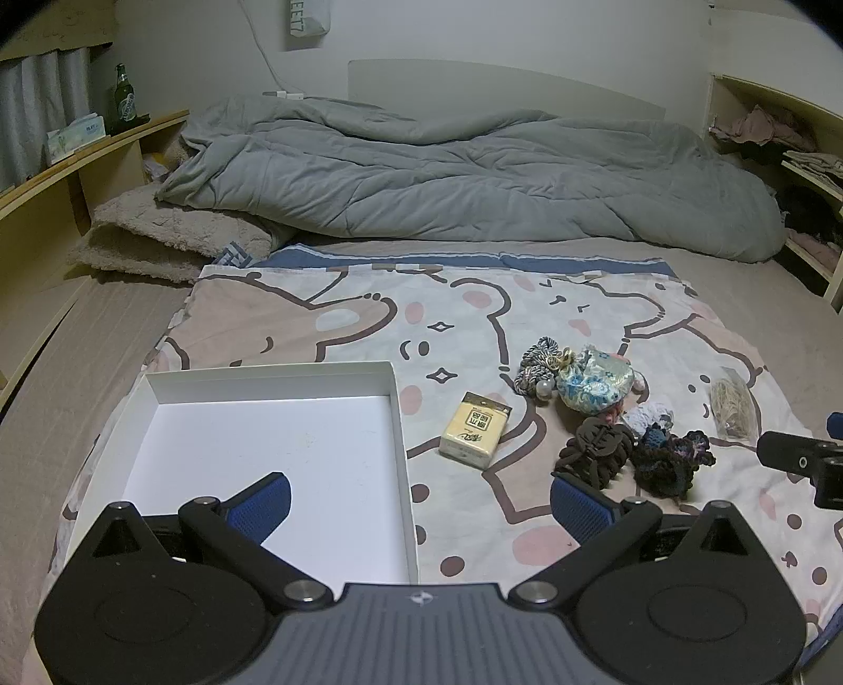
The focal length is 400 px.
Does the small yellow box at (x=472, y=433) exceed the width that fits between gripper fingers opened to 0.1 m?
no
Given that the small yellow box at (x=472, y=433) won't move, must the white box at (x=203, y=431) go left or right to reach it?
right
